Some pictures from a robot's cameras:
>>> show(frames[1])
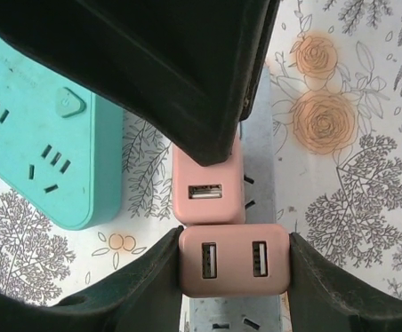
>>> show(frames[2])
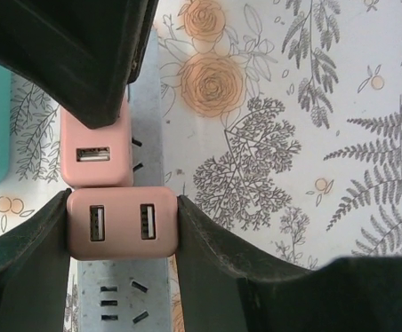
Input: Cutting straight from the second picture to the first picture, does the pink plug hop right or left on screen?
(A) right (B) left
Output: A
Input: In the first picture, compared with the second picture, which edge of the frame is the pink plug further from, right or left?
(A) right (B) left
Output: B
